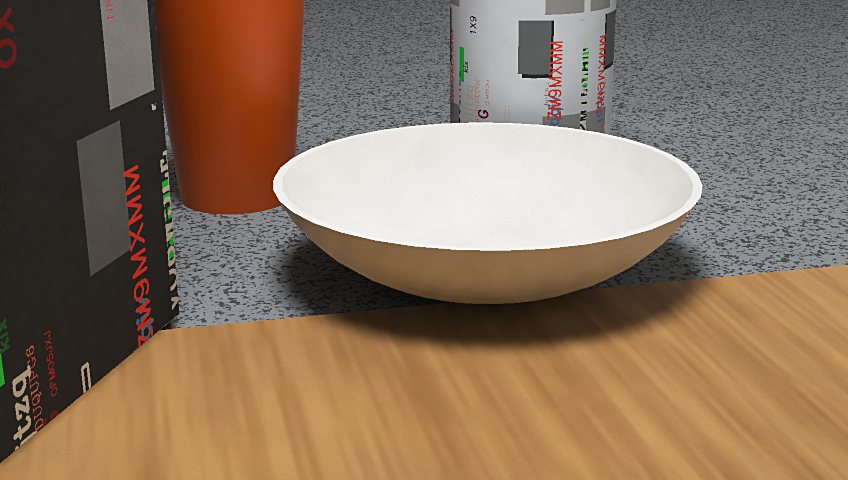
Point (263, 53) vs point (704, 145), which is nearer the lens?
point (263, 53)
What's the distance from my viewpoint to the bowl @ (487, 207) (cm)? Leave out the unit.
48
What's the camera's distance to point (364, 191) (cm)? Leave out the unit.
47
From point (364, 191), how far is the bowl @ (487, 207) (cm)? Leave out the unit.
5
Point (179, 265) from point (458, 322), distance (cm)? Leave out the unit.
11
Work out how far point (458, 322) is from the camera's viewpoint. [cm] Leave out the unit.
40
